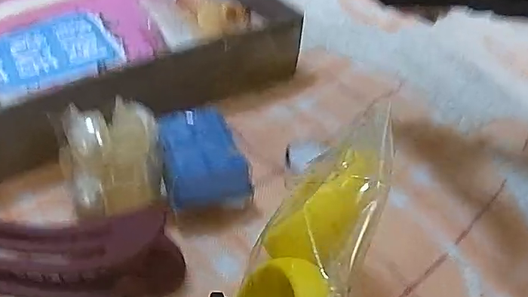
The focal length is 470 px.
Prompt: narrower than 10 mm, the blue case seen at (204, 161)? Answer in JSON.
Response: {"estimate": false}

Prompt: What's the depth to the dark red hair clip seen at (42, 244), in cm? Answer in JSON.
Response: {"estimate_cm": 14.9}

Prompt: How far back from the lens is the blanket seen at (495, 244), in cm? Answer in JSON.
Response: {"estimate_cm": 17.3}

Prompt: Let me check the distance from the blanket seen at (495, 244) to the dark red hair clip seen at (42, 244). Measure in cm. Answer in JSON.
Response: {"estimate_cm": 17.3}

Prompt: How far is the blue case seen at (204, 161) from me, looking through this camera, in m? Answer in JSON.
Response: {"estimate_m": 0.169}

